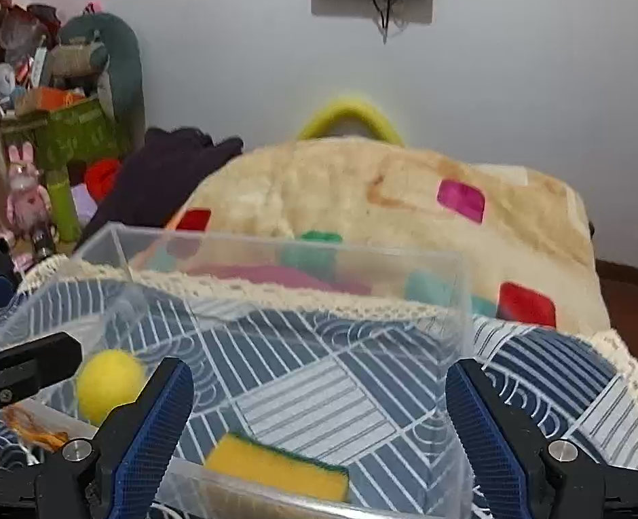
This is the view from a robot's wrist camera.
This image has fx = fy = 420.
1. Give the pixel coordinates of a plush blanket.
(397, 199)
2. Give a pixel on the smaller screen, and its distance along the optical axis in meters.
I can't find the smaller screen in this picture.
